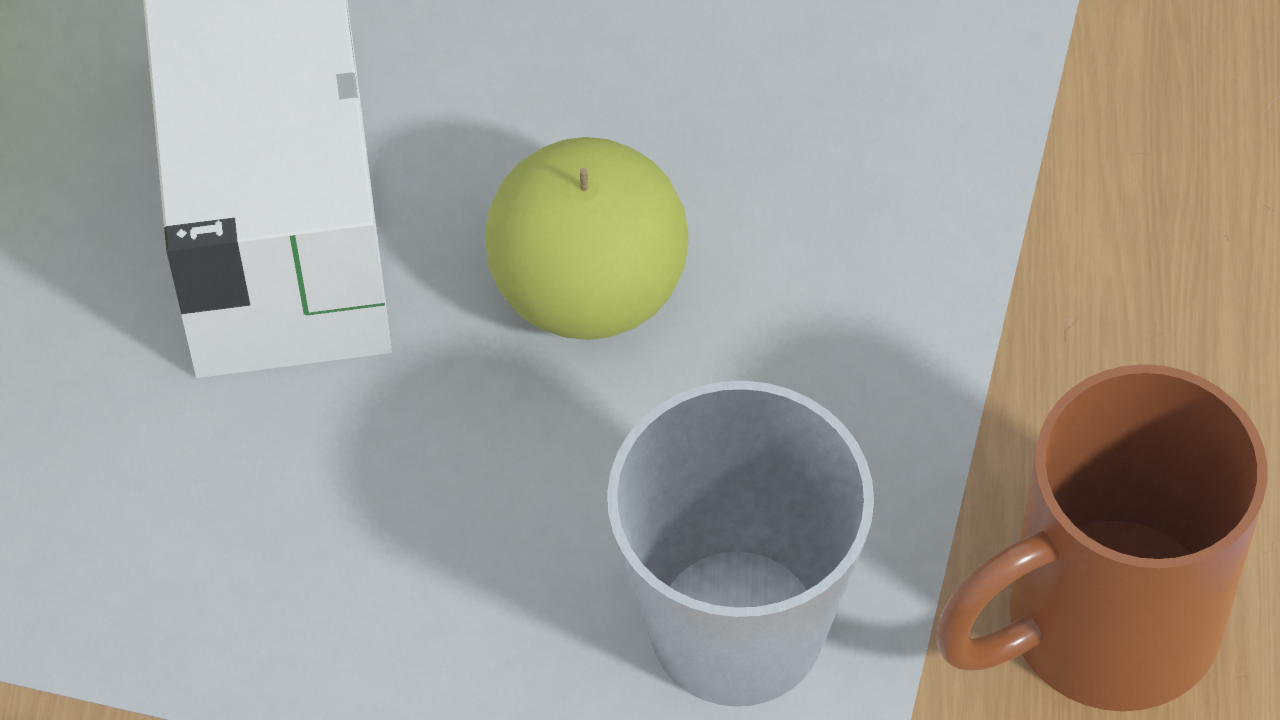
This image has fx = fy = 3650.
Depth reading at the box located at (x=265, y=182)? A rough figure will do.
approximately 116 cm

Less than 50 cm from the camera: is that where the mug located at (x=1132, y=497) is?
no

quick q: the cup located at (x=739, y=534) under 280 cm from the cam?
yes

